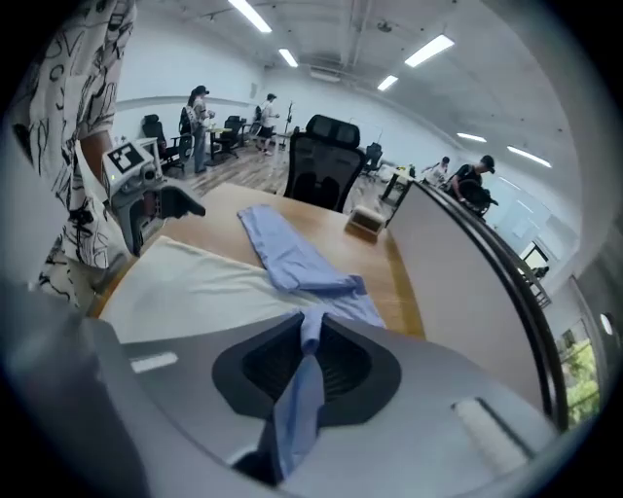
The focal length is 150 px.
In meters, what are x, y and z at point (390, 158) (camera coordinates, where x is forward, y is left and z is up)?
(4.446, -2.809, 3.024)

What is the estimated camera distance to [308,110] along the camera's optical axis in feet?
12.66

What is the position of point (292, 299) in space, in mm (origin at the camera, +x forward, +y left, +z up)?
(299, 40, -119)

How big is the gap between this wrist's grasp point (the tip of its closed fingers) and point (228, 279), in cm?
25.6

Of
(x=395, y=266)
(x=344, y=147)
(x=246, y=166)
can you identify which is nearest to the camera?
(x=395, y=266)

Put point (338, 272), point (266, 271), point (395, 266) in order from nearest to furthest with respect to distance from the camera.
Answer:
point (266, 271)
point (338, 272)
point (395, 266)

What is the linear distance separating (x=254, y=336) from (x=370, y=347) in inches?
2.34

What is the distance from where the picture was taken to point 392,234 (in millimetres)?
603

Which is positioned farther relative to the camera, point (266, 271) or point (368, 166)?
point (368, 166)

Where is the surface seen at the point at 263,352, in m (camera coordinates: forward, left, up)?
(0.062, 0.024, -0.055)

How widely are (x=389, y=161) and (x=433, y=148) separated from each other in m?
1.73

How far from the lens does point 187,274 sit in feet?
0.88

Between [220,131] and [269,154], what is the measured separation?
1.84 meters

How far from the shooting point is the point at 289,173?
98.8cm

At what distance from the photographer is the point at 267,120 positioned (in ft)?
11.26

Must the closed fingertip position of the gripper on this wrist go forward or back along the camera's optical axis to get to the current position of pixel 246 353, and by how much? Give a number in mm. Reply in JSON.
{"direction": "back", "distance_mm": 52}

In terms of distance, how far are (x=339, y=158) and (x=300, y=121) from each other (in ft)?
15.54

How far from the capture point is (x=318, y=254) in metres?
0.42

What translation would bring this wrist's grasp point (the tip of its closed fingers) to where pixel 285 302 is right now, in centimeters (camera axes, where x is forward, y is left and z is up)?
(18.5, 4.7, -6.9)

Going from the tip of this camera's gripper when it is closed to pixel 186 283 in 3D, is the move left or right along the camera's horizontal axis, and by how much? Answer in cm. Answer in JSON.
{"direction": "left", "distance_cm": 26.0}

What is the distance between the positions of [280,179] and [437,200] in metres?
2.79

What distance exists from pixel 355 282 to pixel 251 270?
25.2 cm

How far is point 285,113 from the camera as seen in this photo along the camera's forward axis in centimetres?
373.8

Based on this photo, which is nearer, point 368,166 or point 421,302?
point 421,302

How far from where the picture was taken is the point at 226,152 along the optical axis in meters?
3.07

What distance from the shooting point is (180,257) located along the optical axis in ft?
0.95

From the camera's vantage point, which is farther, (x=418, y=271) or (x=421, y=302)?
(x=418, y=271)
